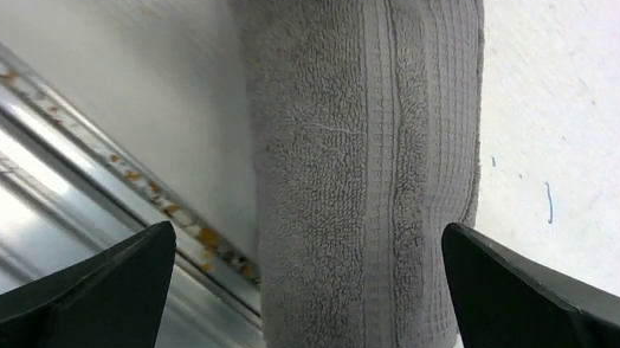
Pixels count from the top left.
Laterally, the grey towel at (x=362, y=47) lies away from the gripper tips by eighteen millimetres to the right.
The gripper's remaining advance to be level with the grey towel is forty-eight millimetres.
